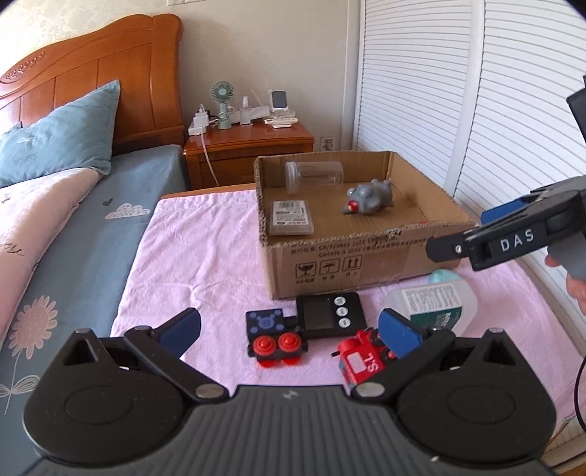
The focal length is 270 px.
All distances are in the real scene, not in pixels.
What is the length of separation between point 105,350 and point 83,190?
33.27 inches

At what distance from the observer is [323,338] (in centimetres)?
25.5

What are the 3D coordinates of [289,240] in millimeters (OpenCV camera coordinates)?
(0, -7, 347)

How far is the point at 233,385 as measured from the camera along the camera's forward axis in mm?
216

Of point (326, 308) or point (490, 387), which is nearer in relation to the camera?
point (490, 387)

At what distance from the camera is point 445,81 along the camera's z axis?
0.606 meters

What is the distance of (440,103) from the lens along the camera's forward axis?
66.5 cm

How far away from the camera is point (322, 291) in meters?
0.291

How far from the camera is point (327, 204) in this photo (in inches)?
16.38

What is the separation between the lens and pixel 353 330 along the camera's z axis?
25.1 cm

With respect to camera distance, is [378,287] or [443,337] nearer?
[443,337]

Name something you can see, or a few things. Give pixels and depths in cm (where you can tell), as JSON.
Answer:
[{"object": "wooden nightstand", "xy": [248, 145], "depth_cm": 91.4}, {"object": "teal cap", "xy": [444, 276]}, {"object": "clear jar", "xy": [315, 175]}, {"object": "red toy train", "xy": [364, 357], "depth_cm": 20.8}, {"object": "flat packet", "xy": [291, 216], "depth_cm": 36.0}, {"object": "grey toy animal", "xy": [369, 197], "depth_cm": 35.9}]

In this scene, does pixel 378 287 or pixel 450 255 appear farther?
pixel 378 287

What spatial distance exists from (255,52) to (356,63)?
49.7cm

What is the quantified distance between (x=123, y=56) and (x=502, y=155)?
4.446 feet

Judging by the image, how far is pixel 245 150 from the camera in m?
0.921

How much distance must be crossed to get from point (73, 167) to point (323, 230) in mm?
883

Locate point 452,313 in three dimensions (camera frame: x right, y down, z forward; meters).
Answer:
(0.142, 0.059, 0.203)
